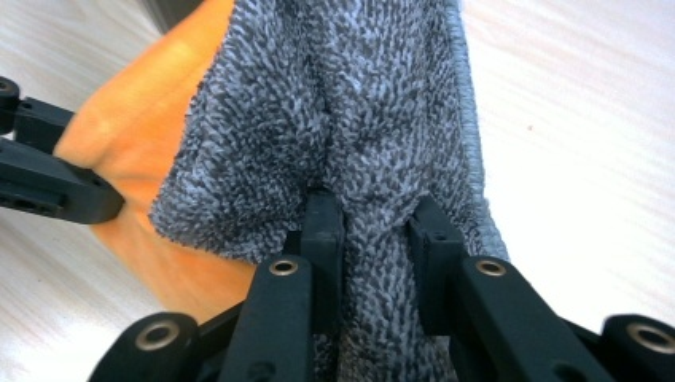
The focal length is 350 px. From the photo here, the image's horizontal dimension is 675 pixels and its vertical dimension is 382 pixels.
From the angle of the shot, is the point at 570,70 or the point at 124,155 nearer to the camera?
the point at 124,155

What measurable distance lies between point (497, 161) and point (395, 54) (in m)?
0.172

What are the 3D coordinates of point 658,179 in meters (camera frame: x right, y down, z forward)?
(0.219, -0.008, 0.234)

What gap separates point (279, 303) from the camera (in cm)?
5.9

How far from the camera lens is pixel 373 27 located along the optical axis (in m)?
0.085

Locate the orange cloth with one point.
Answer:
(134, 102)

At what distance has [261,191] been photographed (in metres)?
0.093

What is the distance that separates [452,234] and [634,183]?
233 mm

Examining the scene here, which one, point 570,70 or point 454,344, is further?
point 570,70

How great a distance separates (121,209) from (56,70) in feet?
0.621

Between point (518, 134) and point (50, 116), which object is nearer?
point (50, 116)

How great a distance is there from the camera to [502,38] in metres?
0.290

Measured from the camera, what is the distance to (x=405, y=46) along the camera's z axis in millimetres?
87

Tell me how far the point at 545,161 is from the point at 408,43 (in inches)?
7.56

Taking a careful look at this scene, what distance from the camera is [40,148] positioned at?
135 mm

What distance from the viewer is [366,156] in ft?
0.290

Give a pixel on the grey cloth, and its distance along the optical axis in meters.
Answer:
(358, 102), 0.085 meters

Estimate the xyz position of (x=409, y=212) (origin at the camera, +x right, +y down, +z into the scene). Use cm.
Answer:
(1.9, 0.6, 8.8)

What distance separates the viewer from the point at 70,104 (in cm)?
22.4
